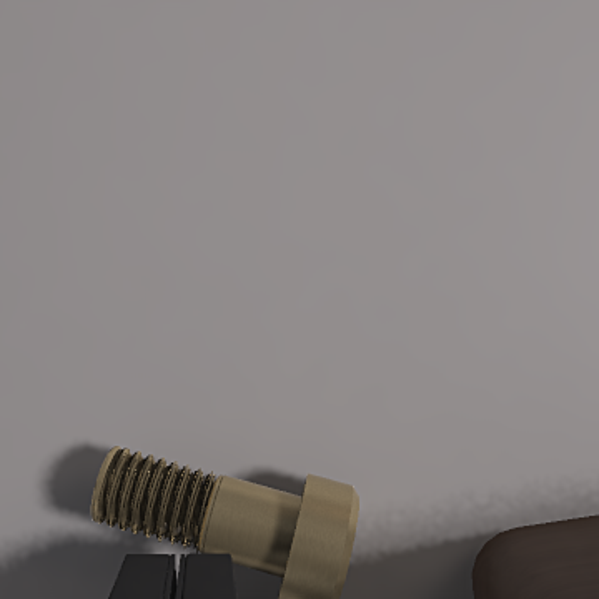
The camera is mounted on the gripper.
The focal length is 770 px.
For the fingers to point straight at the bolt at <235, 519>, how much horizontal and vertical travel is needed?
=> right 0.010 meters / up 0.013 meters
In the end effector's frame, what displacement reaches the point at <491, 465>?
=> right 0.062 meters / up 0.019 meters / forward 0.018 meters
how much left or right till im lined up with the point at <80, 107>
=> left 0.024 meters
Please tell me if, in the camera image, the end effector must shift up or down to be aimed at the point at <80, 107>.
=> up
